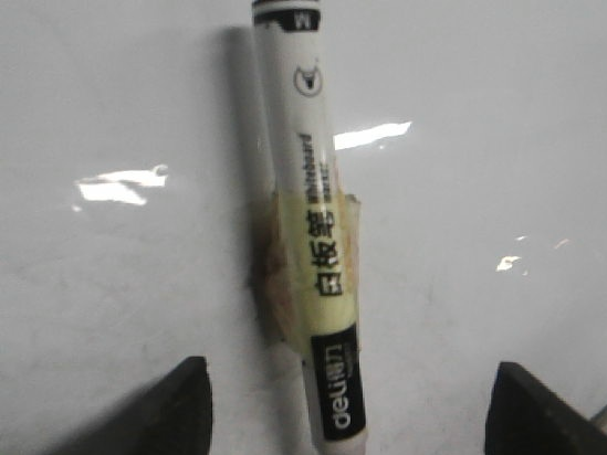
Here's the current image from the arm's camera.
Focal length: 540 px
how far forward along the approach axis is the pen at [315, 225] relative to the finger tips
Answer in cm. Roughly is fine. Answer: 2 cm.
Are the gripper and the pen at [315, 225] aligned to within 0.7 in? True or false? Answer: False.
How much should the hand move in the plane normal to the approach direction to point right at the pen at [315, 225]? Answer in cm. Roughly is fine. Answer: Left 1 cm, up 3 cm.
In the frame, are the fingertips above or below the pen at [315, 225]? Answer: Below.
